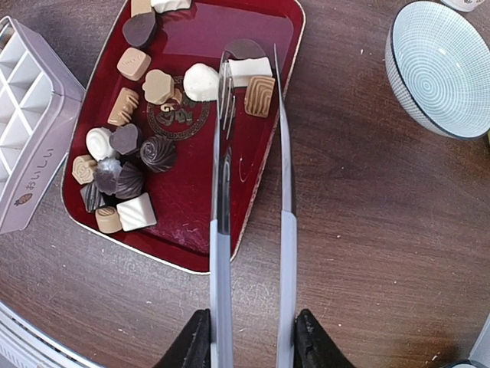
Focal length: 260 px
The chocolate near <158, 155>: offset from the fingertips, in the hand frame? Left by 70 mm, up by 30 mm, forward by 117 mm.
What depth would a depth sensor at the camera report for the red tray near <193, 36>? 202 mm.
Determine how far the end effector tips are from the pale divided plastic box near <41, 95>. 245 mm.
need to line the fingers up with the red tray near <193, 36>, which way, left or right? Left.
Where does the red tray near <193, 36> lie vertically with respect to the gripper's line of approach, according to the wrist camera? Up by 124 mm.
